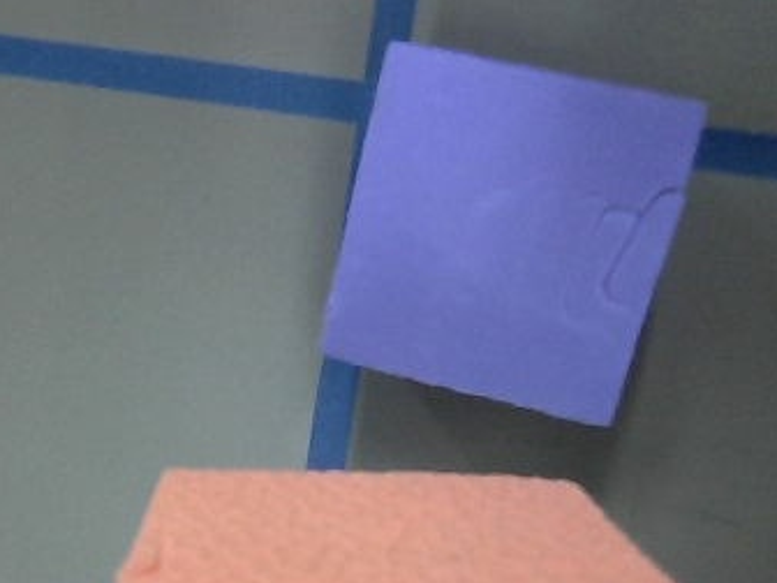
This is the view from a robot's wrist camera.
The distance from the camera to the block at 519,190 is 20.7 cm.
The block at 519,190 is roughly 6.2 cm across.
